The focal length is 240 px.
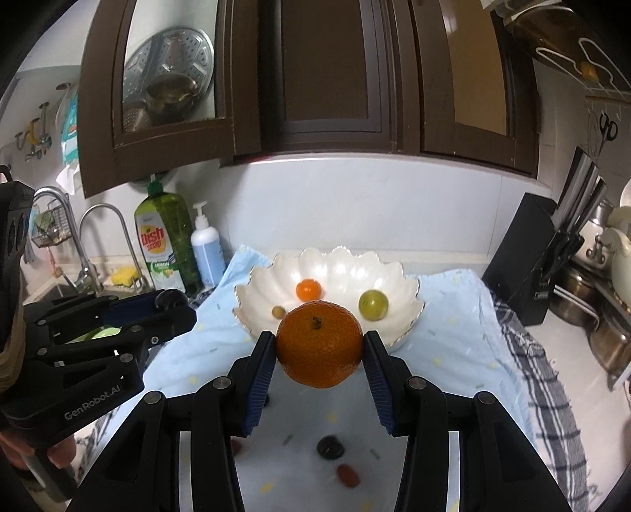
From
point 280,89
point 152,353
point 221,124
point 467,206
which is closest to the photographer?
point 152,353

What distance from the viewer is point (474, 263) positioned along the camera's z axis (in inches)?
18.38

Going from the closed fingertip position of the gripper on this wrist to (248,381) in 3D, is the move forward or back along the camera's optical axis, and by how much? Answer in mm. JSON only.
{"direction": "back", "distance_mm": 50}

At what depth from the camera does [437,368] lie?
0.286 m

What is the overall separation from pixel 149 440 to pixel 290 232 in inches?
18.20

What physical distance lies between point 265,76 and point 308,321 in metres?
0.611

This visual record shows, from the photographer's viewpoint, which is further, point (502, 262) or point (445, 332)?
point (502, 262)

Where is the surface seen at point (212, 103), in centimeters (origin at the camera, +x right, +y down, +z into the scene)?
(-20.1, -31.5, 34.5)

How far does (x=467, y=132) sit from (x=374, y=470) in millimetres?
617

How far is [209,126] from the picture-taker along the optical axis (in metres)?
0.324

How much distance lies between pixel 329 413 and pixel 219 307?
28.9 centimetres

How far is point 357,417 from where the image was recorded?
23.8 cm

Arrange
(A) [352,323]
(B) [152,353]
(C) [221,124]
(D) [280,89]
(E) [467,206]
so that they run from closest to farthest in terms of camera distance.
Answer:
(A) [352,323] < (B) [152,353] < (C) [221,124] < (E) [467,206] < (D) [280,89]

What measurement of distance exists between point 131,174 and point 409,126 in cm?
51.4

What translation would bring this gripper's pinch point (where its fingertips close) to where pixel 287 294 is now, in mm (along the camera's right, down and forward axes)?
(-58, 7, 313)

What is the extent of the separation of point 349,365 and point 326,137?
21.41 inches

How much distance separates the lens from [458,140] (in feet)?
1.352

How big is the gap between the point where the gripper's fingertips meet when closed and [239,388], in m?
0.062

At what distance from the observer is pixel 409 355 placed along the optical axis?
31.4cm

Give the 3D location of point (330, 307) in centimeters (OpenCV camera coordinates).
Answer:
(0.6, 1.8, 12.0)

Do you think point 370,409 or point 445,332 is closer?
point 370,409

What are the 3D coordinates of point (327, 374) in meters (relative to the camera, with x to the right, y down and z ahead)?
(0.004, 0.047, 0.104)

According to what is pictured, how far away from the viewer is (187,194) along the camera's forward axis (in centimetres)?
45.6

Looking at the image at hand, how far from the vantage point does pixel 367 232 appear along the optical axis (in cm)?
47.5

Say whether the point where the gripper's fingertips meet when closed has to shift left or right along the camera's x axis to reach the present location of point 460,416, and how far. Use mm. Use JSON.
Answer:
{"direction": "right", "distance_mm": 47}

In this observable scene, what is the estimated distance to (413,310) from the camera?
1.068ft
